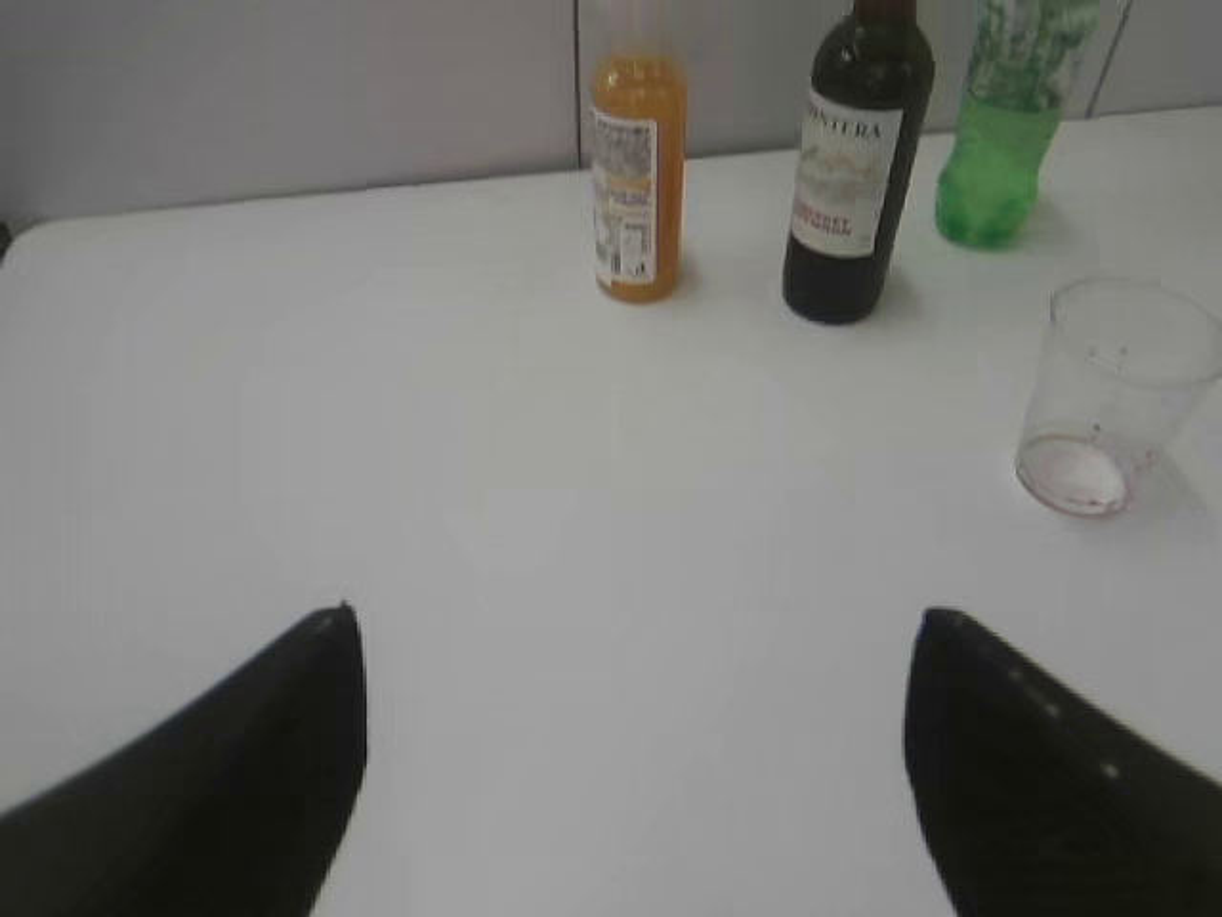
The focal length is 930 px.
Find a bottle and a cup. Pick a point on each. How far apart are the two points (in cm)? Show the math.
Bottle: at (871, 77), depth ≈ 43.7 cm
Cup: at (1100, 333), depth ≈ 43.4 cm
Gap in the image plane ≈ 15.8 cm
Depth gap = 43.7 - 43.4 = 0.3 cm
Total distance = sqrt(gap in the image plane^2 + depth gap^2) = sqrt(15.8^2 + 0.3^2) = 15.8 cm
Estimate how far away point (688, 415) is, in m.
0.486
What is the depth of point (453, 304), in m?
0.552
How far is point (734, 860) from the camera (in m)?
0.318
